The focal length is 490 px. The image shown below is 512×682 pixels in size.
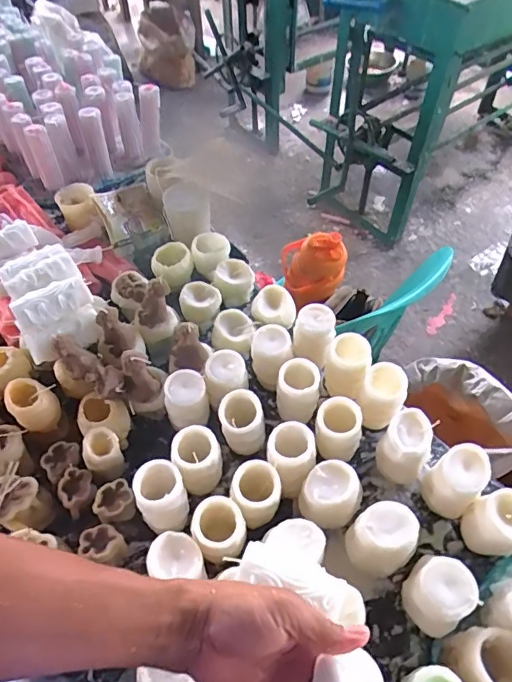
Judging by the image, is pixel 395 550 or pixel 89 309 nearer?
pixel 395 550

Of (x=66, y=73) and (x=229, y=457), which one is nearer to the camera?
(x=229, y=457)

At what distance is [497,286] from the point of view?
164.0cm

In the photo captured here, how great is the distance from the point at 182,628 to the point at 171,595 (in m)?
0.02

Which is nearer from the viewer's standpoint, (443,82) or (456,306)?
(443,82)

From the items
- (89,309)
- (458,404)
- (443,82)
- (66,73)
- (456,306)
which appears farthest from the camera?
(456,306)

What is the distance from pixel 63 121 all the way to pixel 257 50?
171.1 cm

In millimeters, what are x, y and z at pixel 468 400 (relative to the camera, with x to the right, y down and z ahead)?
(439, 122, 1014)

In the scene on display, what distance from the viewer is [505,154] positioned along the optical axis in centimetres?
251.9

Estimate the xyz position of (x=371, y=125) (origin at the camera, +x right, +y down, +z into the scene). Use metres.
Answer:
(0.417, -0.777, 1.769)

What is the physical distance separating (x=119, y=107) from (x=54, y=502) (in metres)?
0.89

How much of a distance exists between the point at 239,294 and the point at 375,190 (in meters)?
1.59

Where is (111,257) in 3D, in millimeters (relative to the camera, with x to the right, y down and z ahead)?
(-270, -156, 919)

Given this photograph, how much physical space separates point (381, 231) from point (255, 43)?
3.706 ft

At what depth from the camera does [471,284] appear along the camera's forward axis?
6.300 feet

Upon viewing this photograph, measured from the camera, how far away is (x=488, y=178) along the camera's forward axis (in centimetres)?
233.8

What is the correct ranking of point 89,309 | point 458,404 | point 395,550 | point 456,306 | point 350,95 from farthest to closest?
point 350,95
point 456,306
point 458,404
point 89,309
point 395,550

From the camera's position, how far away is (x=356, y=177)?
7.477ft

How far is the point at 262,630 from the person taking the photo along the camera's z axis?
1.114 ft

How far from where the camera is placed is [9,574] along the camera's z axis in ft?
1.09

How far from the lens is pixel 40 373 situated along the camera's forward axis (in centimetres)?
77.9

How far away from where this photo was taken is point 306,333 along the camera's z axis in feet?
2.44

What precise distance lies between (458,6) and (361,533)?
1547 mm
